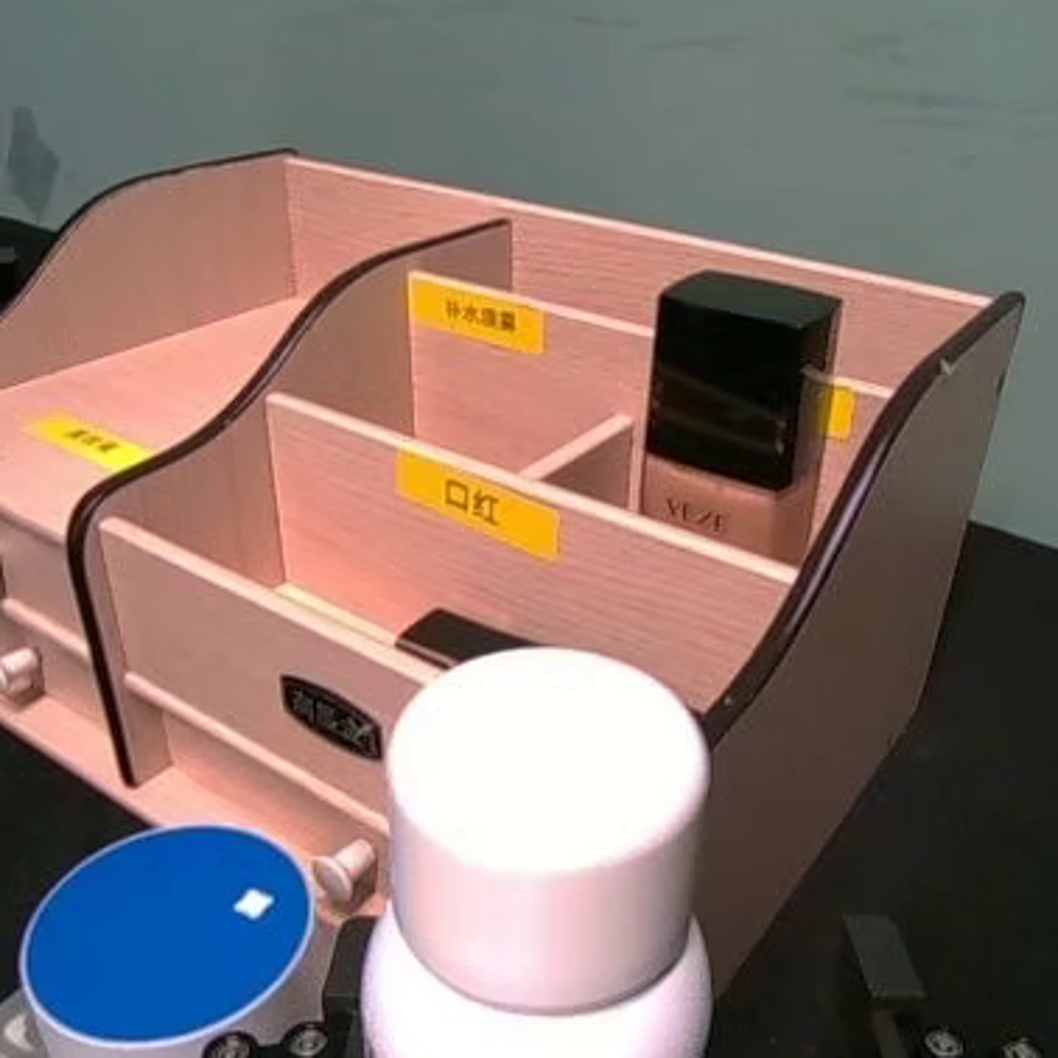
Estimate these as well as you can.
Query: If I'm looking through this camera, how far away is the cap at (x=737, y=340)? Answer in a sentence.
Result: From the lens, the cap at (x=737, y=340) is about 24.4 centimetres away.
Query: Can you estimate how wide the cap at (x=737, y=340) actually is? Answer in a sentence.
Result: The physical width of the cap at (x=737, y=340) comes out to 3.6 centimetres.
